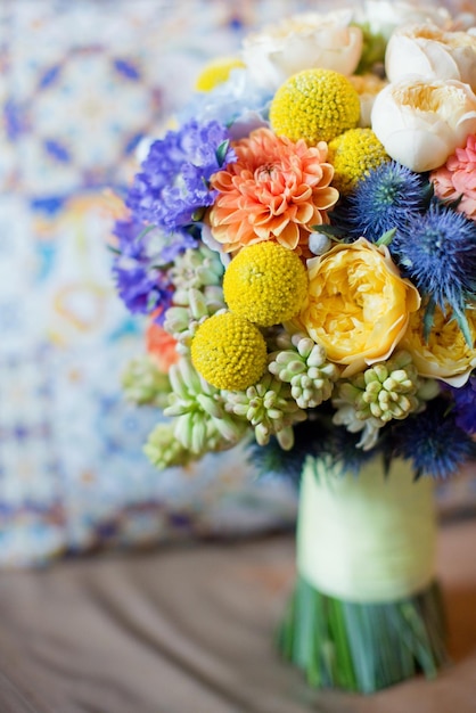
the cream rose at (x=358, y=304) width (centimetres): 6.5
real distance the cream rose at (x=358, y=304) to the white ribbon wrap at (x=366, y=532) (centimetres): 18.7
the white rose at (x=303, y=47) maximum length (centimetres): 6.6
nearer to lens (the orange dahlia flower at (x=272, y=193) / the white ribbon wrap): orange dahlia flower
